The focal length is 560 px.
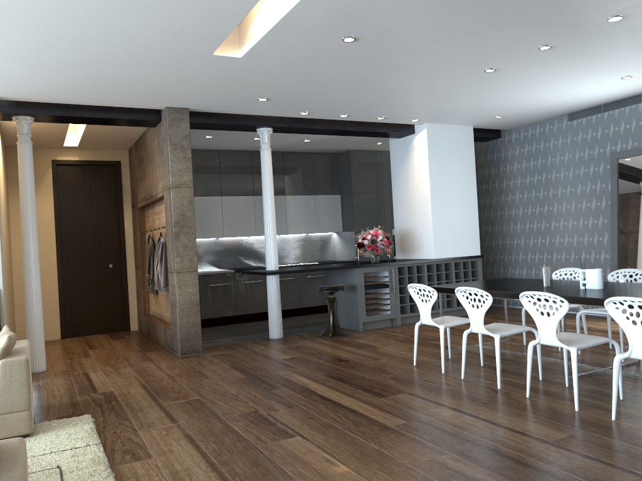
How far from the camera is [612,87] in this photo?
22.7 feet

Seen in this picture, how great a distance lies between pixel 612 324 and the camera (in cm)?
721

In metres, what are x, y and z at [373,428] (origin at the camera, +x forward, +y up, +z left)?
(3.75, -1.27, -0.36)

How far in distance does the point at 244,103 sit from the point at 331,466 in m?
4.65

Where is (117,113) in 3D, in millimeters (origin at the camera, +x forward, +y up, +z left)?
(6627, 1521, 2425)

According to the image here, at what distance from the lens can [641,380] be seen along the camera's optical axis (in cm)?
455

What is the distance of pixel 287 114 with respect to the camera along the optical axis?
737 centimetres

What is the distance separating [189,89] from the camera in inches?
234

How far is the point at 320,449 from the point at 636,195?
6033 mm

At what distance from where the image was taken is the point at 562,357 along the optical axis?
18.1ft

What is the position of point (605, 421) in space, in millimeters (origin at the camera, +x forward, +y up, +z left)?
(3634, -1186, -1858)

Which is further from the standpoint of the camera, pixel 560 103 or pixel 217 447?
pixel 560 103

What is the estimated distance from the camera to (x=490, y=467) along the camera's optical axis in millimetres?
3024

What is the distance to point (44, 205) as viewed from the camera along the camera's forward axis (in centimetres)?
861

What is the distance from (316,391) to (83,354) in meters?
3.90

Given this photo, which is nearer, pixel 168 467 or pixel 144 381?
pixel 168 467

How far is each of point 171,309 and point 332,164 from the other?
16.1 feet

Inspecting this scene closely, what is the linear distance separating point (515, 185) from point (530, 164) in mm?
447

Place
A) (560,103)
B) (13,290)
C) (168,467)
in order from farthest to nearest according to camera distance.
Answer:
(13,290) > (560,103) > (168,467)

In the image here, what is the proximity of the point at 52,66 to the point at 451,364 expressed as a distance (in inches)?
183

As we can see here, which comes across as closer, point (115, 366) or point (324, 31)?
point (324, 31)

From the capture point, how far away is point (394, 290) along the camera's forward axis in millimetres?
8046

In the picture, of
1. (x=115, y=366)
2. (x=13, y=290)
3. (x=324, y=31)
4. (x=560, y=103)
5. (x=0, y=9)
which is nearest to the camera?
(x=0, y=9)
